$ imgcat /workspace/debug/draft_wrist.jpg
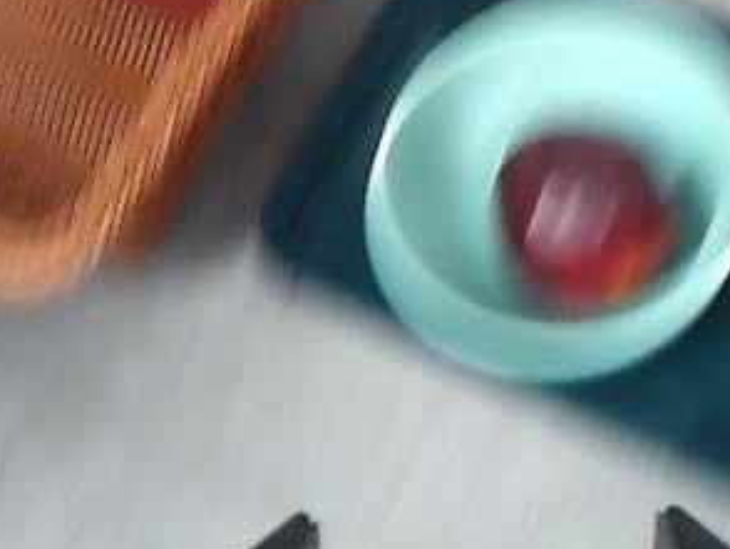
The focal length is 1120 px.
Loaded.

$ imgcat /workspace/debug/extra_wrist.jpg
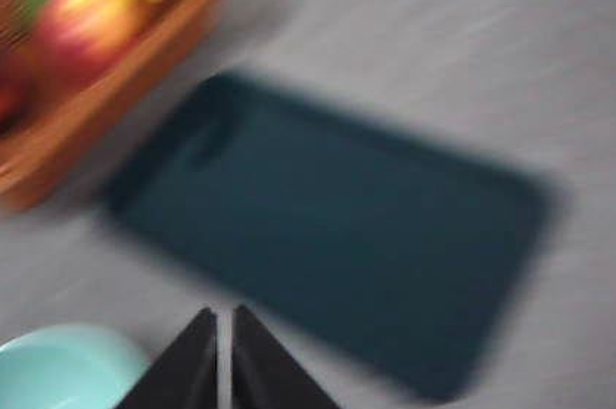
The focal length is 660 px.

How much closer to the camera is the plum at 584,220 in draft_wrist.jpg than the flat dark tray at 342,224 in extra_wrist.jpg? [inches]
3.3
